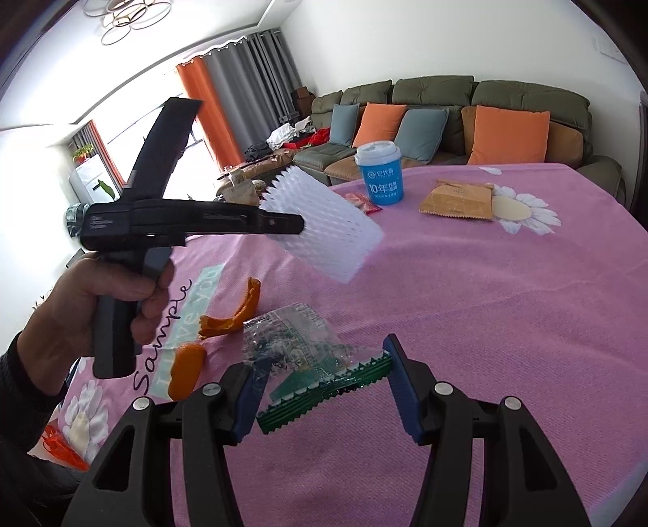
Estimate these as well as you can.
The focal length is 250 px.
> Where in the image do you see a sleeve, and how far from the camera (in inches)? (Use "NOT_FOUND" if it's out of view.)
(324, 219), 9 inches
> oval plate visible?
No.
